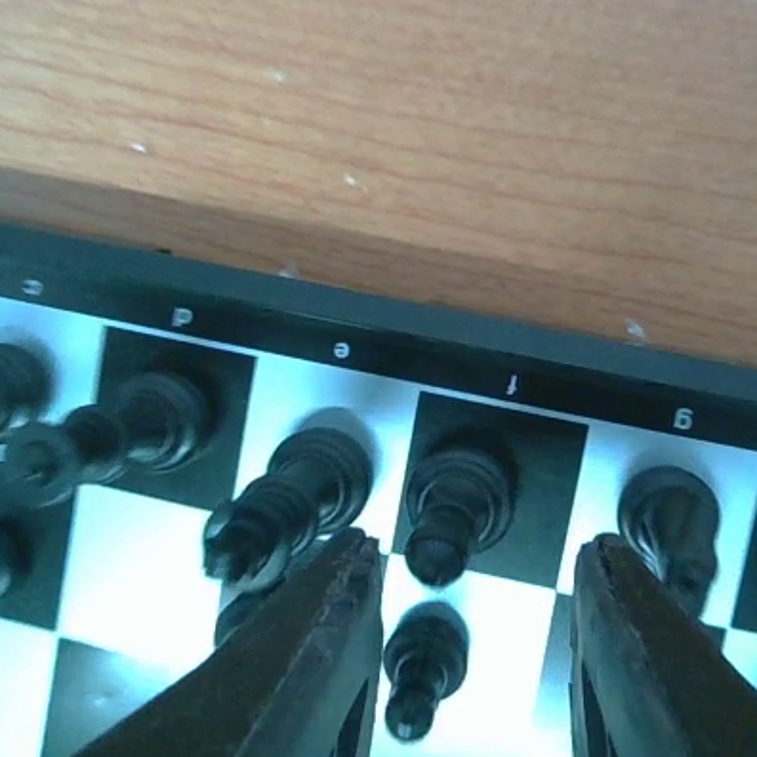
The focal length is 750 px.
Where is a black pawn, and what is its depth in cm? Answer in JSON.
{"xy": [464, 487], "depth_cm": 13.3}
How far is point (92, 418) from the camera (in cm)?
11.5
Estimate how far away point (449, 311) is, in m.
0.14
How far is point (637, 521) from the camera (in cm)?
12.7
